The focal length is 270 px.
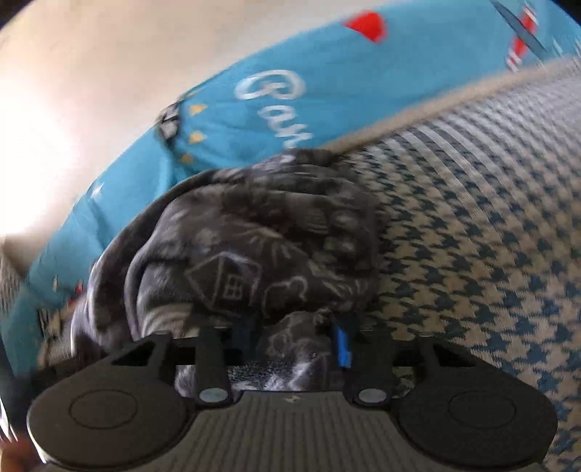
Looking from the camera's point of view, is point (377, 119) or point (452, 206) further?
point (377, 119)

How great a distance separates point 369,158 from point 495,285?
0.19 meters

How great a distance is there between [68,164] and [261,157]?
0.47 m

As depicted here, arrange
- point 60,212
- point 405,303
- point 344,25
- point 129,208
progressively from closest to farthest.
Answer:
1. point 405,303
2. point 344,25
3. point 129,208
4. point 60,212

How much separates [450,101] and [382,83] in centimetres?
9.2

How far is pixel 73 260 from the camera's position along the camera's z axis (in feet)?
1.60

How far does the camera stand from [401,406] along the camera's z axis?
50 mm

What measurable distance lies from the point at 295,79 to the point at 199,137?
154 millimetres

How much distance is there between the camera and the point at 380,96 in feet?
0.97

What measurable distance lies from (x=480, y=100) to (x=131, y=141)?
0.58 metres

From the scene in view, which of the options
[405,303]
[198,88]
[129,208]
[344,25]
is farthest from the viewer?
[129,208]

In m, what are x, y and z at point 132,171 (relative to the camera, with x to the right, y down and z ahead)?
(-0.264, -0.135, 0.381)

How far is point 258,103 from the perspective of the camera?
0.32m

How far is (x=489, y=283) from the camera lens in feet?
0.47

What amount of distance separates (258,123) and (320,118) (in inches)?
3.25

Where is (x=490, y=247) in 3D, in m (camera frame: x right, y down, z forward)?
(0.142, -0.004, 0.156)

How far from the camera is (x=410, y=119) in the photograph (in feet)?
0.93

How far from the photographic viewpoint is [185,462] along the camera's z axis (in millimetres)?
35

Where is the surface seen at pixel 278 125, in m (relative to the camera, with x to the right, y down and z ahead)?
(-0.017, -0.170, 0.331)

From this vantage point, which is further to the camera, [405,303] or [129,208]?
[129,208]

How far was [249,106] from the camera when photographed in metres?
0.32

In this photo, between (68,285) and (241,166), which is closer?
(241,166)

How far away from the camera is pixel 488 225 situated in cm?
16.4
